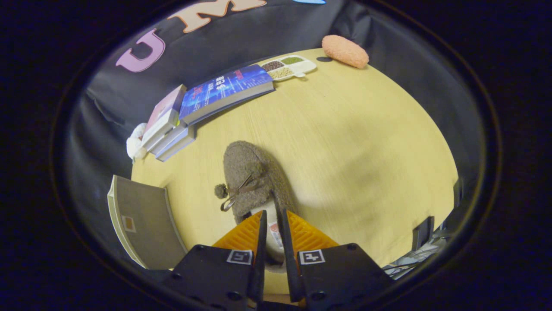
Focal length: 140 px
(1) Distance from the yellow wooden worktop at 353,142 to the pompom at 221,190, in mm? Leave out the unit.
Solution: 251
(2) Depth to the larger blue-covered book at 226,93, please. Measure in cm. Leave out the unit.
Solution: 30.5
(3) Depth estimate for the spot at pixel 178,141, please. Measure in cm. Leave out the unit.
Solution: 32.0
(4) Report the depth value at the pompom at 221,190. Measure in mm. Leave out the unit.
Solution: 191
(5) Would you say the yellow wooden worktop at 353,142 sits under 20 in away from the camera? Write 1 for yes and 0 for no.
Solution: 1
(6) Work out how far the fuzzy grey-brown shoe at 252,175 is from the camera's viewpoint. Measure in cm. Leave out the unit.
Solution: 18.4
